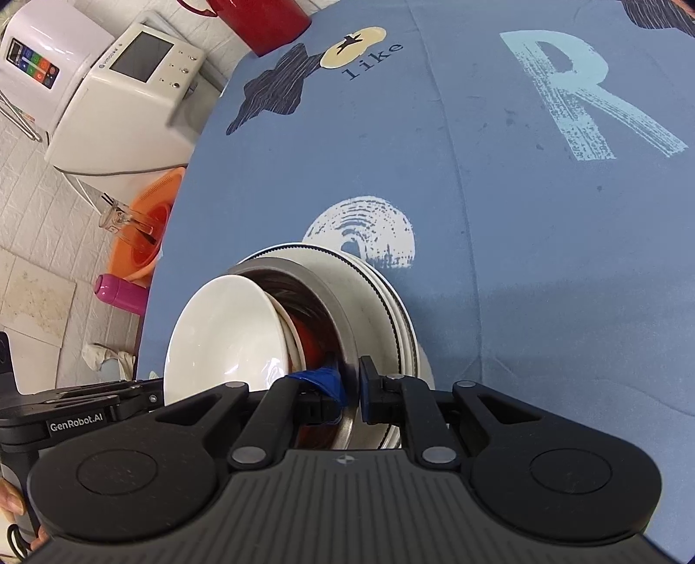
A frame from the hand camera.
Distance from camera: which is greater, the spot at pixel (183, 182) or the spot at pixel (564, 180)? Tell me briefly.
Probably the spot at pixel (183, 182).

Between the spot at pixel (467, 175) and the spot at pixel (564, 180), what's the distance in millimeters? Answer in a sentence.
My estimate is 73 mm.

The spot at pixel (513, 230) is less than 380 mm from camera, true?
yes

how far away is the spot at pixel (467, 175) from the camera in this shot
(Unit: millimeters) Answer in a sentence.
It's roughly 217 mm from the lens.

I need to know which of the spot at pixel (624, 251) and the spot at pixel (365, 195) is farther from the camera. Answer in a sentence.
The spot at pixel (365, 195) is further away.

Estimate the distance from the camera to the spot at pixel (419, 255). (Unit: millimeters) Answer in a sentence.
That's 216 mm.

